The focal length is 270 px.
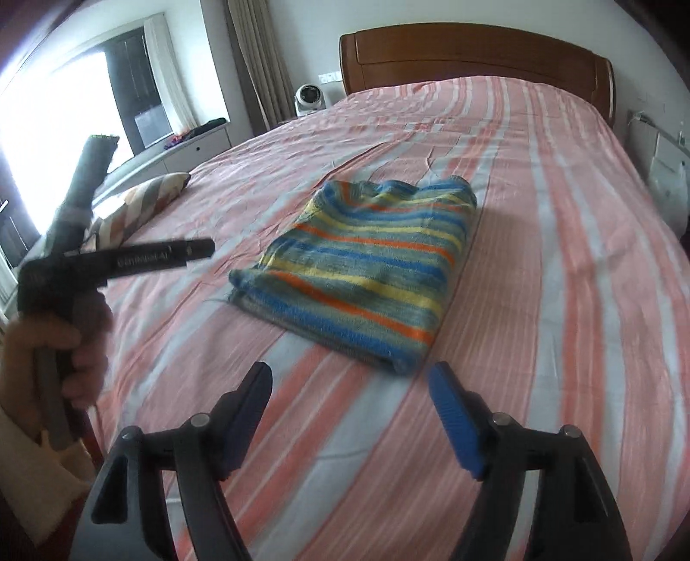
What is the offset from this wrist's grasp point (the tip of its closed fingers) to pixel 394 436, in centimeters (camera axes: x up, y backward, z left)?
(-4.8, -1.7, -2.7)

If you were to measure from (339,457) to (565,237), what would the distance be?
34.6 cm

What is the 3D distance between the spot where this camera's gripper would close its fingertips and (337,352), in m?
0.066

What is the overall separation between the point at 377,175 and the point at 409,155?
5.06 inches

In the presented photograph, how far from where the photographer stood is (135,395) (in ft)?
0.611

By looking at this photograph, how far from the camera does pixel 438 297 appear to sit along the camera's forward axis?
196 mm

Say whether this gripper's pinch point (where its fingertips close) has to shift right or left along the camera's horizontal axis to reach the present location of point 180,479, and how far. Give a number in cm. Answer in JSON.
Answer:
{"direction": "left", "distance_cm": 4.4}

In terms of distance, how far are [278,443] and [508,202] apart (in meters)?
0.393

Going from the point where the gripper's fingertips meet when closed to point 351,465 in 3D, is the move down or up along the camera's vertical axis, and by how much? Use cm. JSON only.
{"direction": "down", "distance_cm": 6.4}

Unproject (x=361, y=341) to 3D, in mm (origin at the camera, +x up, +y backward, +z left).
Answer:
(-30, -181, -8)

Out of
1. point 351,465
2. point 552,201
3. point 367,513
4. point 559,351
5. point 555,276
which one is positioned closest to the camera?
point 367,513

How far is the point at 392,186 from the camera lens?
1.088 ft

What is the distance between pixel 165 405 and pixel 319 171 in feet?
1.424

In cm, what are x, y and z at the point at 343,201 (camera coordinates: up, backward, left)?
(12.3, -32.3, 0.6)

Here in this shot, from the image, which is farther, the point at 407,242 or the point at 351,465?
the point at 407,242

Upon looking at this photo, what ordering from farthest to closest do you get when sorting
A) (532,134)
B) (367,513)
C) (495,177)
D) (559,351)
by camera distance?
(532,134) → (495,177) → (559,351) → (367,513)

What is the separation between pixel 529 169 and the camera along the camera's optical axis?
397 millimetres

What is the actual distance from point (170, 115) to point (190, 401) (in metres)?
2.826

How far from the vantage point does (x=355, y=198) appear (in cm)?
33.4

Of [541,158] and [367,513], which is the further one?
[541,158]

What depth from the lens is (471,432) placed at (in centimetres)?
7.0

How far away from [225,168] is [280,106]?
1713 millimetres

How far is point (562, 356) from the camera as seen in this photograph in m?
0.155

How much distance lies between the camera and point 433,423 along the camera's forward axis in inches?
5.78

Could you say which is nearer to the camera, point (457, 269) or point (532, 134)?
point (457, 269)

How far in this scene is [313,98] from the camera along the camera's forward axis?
1.598 m

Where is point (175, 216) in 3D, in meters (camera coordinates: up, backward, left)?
(0.172, -0.457, 0.366)
